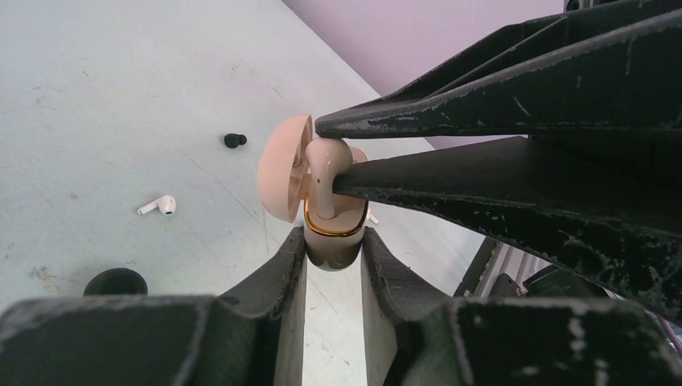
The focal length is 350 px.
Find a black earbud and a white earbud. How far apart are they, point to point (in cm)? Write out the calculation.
Black earbud: at (235, 140), depth: about 41.1 cm
White earbud: at (164, 203), depth: about 31.6 cm
Difference across the image: about 8.1 cm
Depth difference = 41.1 - 31.6 = 9.5 cm
Distance = sqrt(difference across the image^2 + depth difference^2) = sqrt(8.1^2 + 9.5^2) = 12.5 cm
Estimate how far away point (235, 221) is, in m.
0.35
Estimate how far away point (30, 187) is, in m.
0.28
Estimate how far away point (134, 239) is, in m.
0.29
